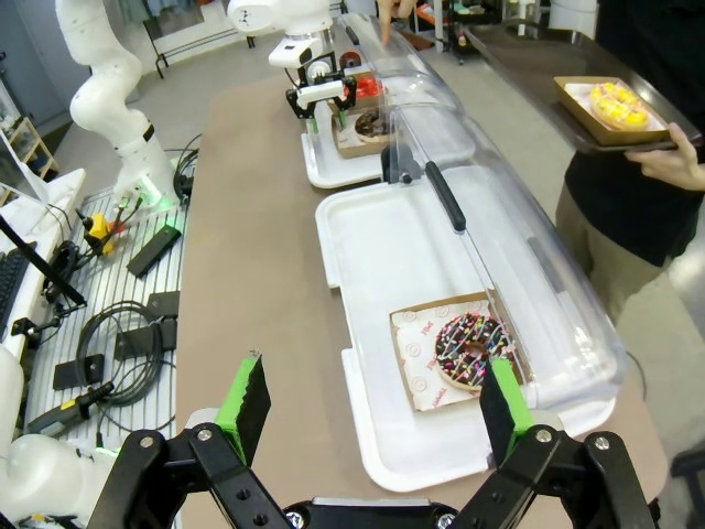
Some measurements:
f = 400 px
Is the separation between point (457, 330) and the camera under 33 inches? -> yes
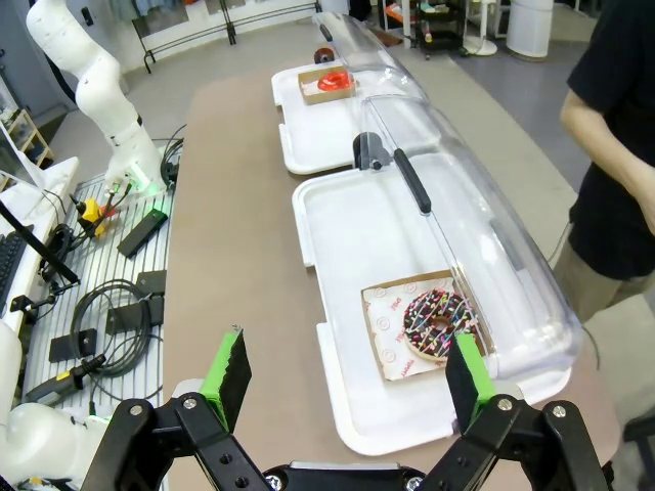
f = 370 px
Is the separation between point (172, 243) and the camera under 10 inches? -> no
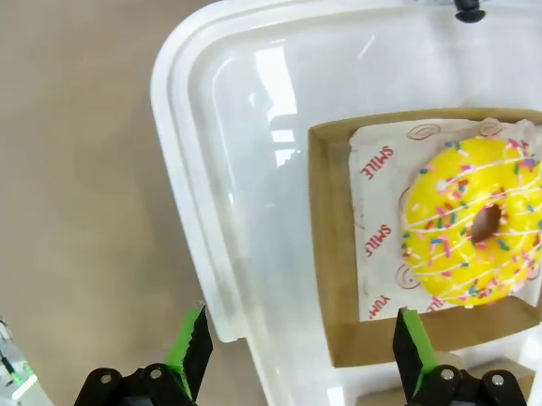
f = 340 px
Is the separation between point (443, 369) and the camera under 8 inches? -> yes
